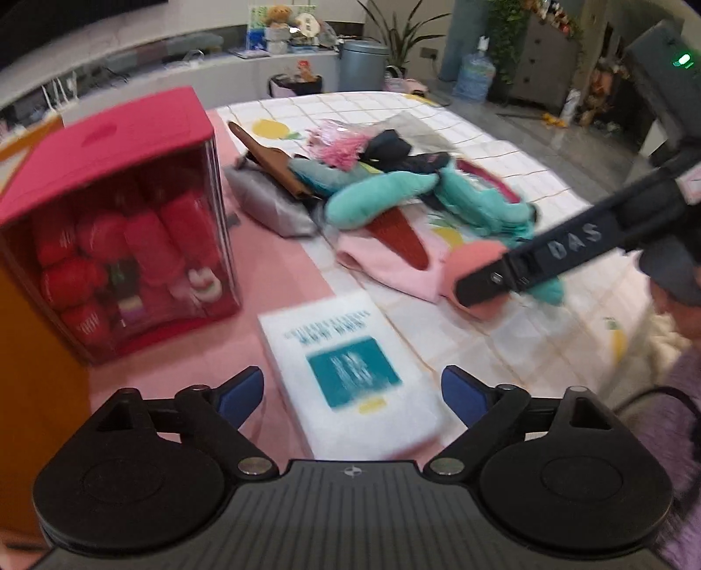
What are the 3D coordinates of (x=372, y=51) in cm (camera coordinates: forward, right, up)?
(126.4, 10.2, 115.7)

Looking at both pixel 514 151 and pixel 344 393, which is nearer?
pixel 344 393

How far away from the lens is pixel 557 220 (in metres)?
0.32

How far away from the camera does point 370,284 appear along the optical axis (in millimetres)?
228

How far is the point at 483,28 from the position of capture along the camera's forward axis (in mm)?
1802

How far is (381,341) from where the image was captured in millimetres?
199

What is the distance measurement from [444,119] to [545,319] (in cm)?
39.6

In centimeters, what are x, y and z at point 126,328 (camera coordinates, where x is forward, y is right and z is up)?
(15.8, -13.1, -2.1)

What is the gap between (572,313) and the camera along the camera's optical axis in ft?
0.76

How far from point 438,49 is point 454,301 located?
2.53 meters

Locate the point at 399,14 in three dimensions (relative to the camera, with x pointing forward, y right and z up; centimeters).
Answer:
(149.5, 30.5, 175.9)

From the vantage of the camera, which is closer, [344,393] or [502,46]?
[344,393]

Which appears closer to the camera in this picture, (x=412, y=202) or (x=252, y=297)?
(x=252, y=297)

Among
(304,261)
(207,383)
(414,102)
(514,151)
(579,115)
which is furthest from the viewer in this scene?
(579,115)

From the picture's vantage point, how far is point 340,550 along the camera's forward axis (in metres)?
0.04

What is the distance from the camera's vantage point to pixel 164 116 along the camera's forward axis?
13.3 centimetres

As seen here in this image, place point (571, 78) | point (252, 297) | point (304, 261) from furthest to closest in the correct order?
point (571, 78) → point (304, 261) → point (252, 297)

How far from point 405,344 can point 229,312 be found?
0.11 metres

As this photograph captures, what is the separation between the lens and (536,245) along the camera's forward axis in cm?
13.3

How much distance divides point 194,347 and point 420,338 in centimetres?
14.1

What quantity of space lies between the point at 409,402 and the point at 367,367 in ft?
0.10

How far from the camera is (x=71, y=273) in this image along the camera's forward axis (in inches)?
4.58

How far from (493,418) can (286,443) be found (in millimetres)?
116
